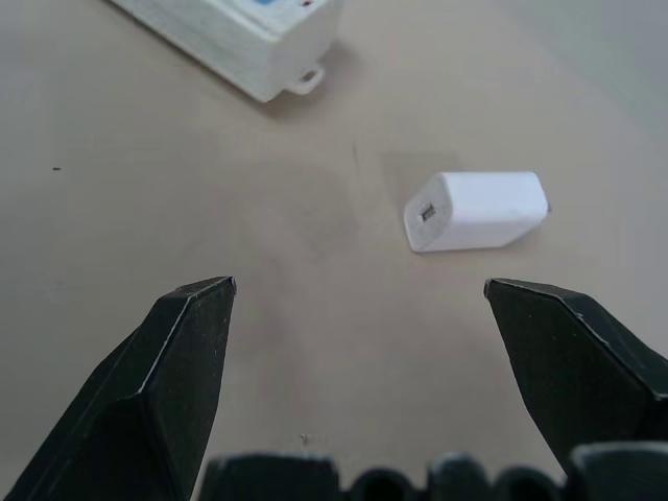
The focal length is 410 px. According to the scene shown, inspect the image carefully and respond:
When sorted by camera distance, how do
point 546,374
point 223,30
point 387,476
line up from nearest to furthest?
point 387,476 < point 546,374 < point 223,30

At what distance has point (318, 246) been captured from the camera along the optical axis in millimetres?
177

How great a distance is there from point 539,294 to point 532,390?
0.065 feet

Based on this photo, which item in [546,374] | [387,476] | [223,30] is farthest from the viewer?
[223,30]

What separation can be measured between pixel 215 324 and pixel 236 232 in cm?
8.4

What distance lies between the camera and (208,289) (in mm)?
85

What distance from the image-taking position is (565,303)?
7.3 cm

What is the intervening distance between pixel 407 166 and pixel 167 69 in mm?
123

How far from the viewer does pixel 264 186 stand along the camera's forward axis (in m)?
0.181

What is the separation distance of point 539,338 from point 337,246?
0.108m

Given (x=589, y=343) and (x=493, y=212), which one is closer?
(x=589, y=343)

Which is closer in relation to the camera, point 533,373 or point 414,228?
point 533,373

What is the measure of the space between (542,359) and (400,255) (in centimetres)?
11.0

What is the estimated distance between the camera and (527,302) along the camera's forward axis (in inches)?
3.35

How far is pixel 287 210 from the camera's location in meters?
0.180

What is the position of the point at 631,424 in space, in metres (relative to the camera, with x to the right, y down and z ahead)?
(0.044, 0.025, 0.059)

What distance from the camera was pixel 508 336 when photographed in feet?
0.304

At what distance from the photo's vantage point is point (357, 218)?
189 mm

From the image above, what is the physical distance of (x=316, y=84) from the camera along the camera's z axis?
0.693ft

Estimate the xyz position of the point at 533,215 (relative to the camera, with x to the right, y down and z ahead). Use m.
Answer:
(0.088, -0.015, 0.176)

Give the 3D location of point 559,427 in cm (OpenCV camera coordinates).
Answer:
(4.2, 3.2, 7.4)

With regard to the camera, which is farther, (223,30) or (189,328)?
(223,30)

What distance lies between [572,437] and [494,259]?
0.455 ft
